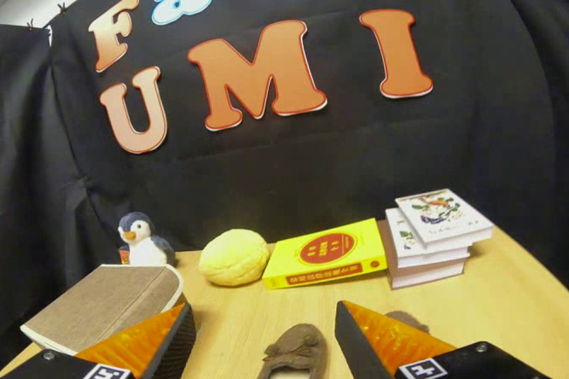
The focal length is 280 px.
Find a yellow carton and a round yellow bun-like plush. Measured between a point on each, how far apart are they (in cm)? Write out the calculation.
Yellow carton: at (338, 253), depth ≈ 56.3 cm
Round yellow bun-like plush: at (235, 253), depth ≈ 60.0 cm
Offset in the image plane ≈ 21.8 cm
Depth offset = 60.0 − 56.3 = 3.7 cm
Straight-line distance = √(offset in the image plane² + depth offset²) = √(21.8² + 3.7²) = 22.1 cm
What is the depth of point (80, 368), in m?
0.06
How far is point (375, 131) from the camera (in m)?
0.71
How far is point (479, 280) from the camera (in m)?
0.40
